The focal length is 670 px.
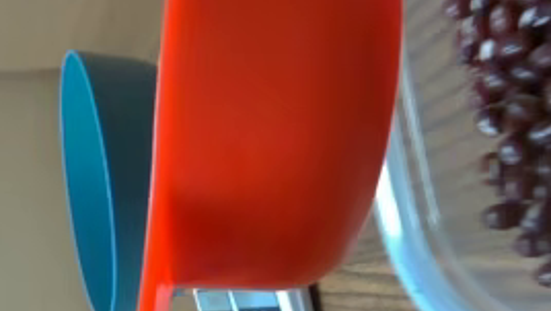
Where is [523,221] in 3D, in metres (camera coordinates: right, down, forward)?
(0.056, 0.016, 0.164)

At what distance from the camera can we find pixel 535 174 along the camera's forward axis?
163mm

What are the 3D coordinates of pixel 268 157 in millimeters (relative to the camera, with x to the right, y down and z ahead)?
(-1, 0, 88)

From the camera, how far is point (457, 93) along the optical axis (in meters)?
0.175

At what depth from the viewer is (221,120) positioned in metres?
0.086

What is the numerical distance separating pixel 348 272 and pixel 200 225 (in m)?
0.253

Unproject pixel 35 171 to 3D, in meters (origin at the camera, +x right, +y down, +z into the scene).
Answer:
(-0.424, 0.027, 1.138)

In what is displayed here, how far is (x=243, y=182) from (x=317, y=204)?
0.011 metres

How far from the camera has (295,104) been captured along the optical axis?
0.088m

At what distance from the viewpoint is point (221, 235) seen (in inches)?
3.46

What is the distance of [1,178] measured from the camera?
1.104 m

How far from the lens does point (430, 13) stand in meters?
0.174

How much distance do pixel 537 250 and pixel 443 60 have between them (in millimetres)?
50

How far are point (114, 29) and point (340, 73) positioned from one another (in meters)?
0.715

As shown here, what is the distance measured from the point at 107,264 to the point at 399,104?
32.7 cm

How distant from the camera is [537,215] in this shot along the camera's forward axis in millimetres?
162

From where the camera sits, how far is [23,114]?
1145 millimetres

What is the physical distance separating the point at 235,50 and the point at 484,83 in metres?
0.103
